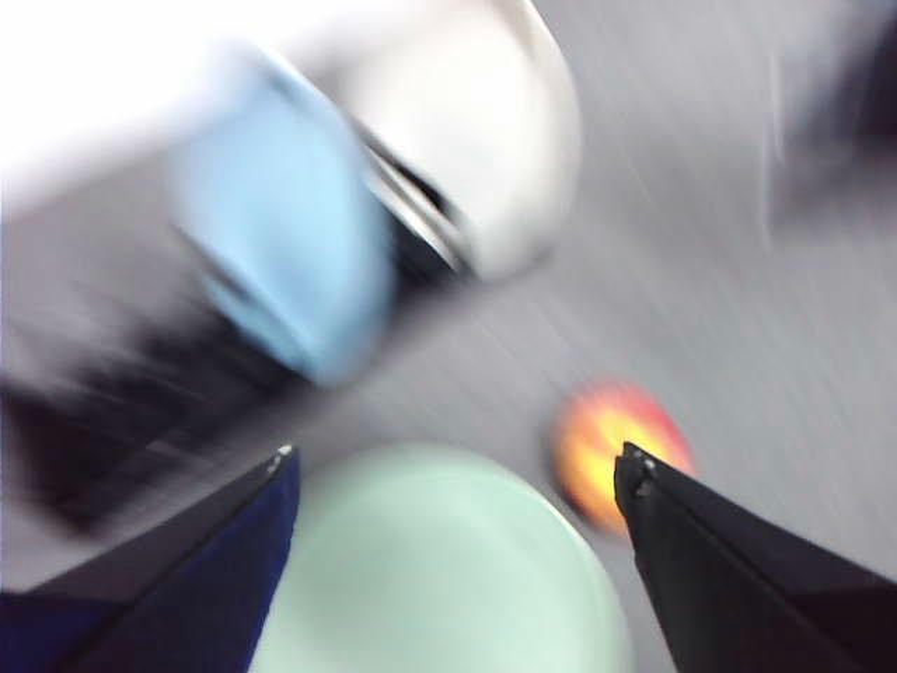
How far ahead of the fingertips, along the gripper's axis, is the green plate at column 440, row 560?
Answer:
19.7 centimeters
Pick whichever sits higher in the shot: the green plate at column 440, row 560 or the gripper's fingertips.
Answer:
the gripper's fingertips
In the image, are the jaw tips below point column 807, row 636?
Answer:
no
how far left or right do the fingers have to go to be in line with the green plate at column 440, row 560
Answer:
1.1 centimeters left
